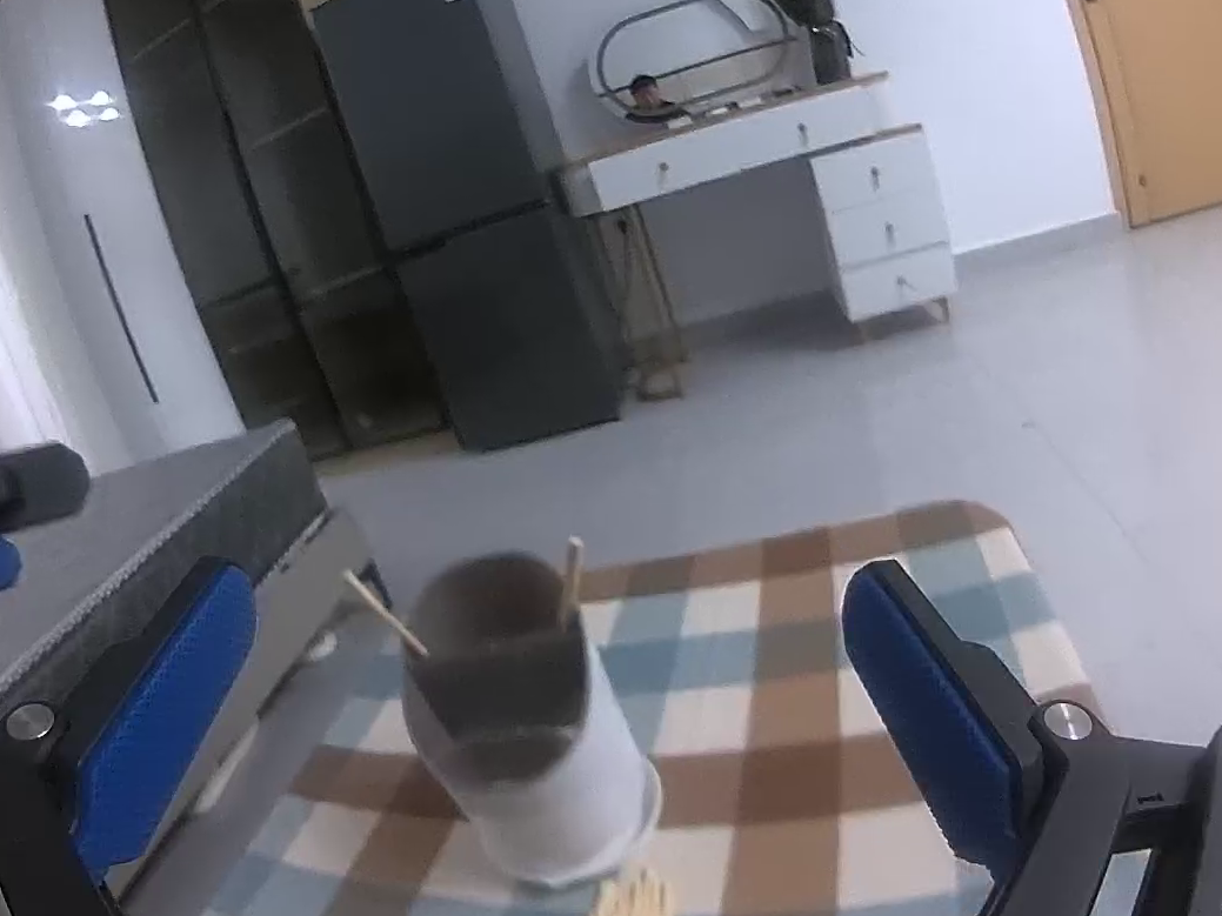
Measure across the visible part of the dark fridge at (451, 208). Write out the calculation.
Actual span ≈ 51.9 cm
Opposite edges: (381, 233), (554, 174)
Span in the image = √((554 − 381)² + (233 − 174)²) = 183 px
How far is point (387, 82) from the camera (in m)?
1.87
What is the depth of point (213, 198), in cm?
219.9
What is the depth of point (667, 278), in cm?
244.9
